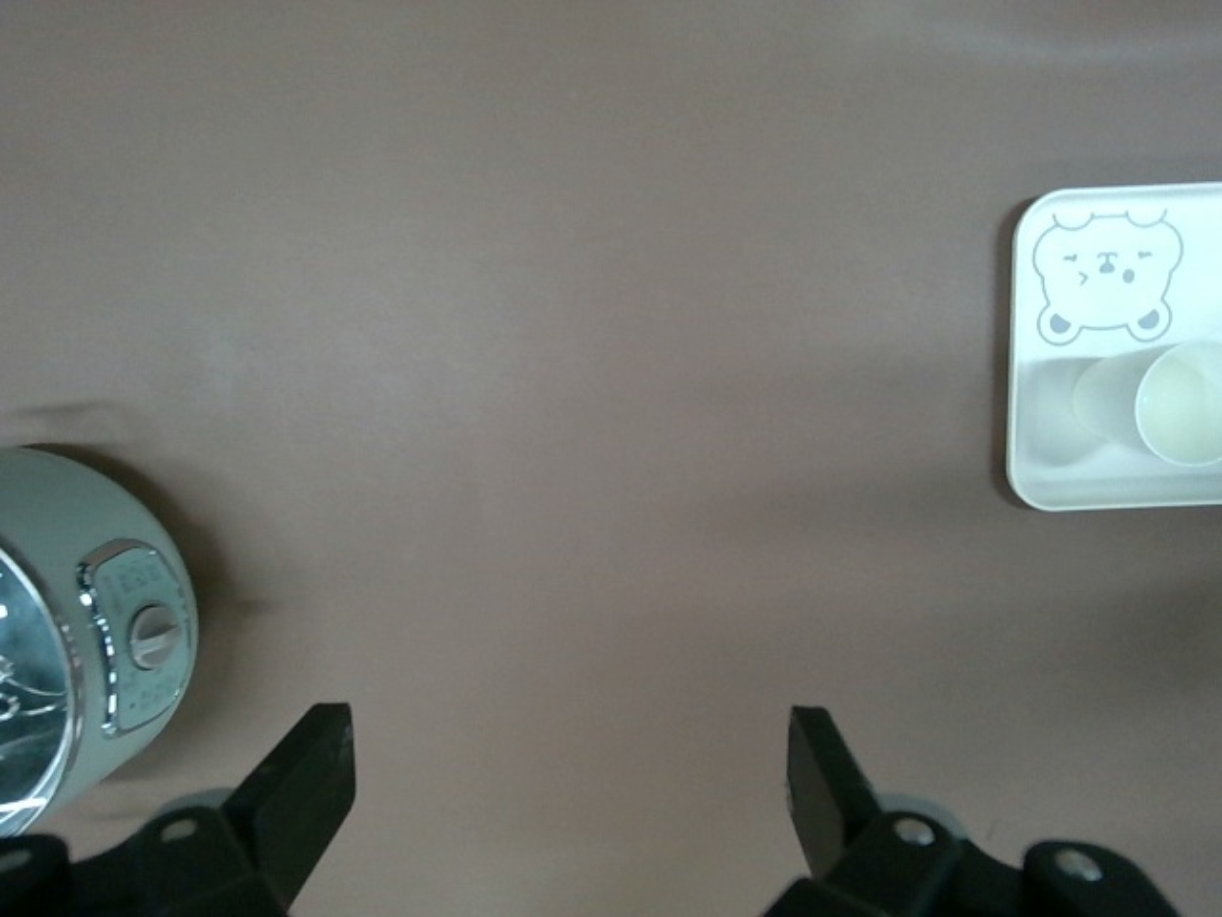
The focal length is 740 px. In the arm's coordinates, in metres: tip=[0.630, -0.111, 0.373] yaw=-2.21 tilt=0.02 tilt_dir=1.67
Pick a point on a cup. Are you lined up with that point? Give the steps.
Cup: at (1152, 400)
Where the gripper would land: (609, 501)
Error right in the image ≈ 0.330 m
Error up in the image ≈ 0.067 m
Image right, in the arm's axes = (cos(yaw), sin(yaw)) = (cos(-2.21), sin(-2.21)) = (-0.597, -0.803)
Image up, in the arm's axes = (-sin(yaw), cos(yaw)) = (0.803, -0.597)
Move = error right × image right + error up × image up = 0.330 × (-0.597, -0.803) + 0.067 × (0.803, -0.597) = (-0.143, -0.305) m
Target = tip + move = (0.630, -0.111) + (-0.143, -0.305) = (0.487, -0.416) m
Length of the move = √((-0.143)² + (-0.305)²) = 0.337 m
Lined up (within 0.02 m)? 0.337 ≥ 0.02, so no
